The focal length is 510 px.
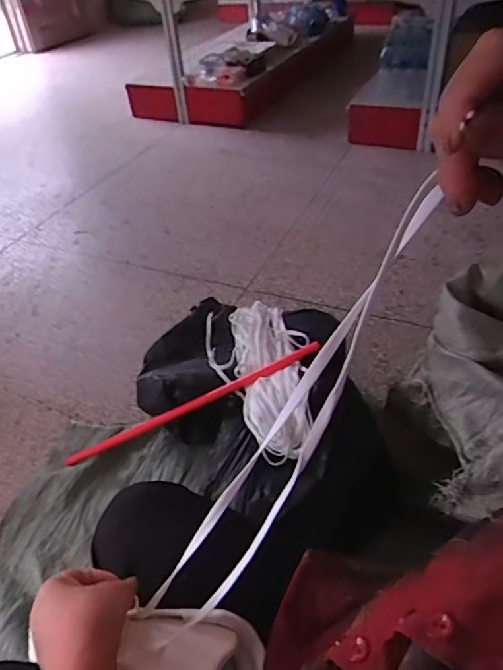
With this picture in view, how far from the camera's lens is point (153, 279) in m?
1.74

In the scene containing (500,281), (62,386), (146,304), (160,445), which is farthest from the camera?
(146,304)

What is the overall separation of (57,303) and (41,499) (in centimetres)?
76.8

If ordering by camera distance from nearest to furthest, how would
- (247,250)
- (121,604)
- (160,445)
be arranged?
(121,604) → (160,445) → (247,250)

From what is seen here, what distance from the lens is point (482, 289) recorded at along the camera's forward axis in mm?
1021

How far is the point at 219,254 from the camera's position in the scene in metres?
1.87

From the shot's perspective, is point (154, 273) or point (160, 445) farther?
point (154, 273)

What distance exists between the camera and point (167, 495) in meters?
0.58

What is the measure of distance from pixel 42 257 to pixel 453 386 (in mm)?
1551

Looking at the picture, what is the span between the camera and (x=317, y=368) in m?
0.34

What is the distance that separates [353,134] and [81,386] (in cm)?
198.2

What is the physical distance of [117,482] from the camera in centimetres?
113.1

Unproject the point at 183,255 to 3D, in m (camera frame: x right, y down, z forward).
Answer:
(-0.250, -0.291, 1.879)

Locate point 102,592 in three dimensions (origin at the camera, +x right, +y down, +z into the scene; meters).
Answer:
(-0.113, 0.195, 0.388)

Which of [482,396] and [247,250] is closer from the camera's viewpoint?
[482,396]

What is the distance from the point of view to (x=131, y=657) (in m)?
0.42

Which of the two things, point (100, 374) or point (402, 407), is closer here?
point (402, 407)

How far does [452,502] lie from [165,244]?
1.41 meters

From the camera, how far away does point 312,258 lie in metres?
1.79

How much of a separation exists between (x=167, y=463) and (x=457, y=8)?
81.73 inches

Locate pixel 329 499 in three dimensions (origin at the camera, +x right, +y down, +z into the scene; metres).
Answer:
(0.157, 0.333, 1.038)

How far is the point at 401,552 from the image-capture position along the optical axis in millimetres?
970

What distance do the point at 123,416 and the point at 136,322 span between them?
1.257 feet
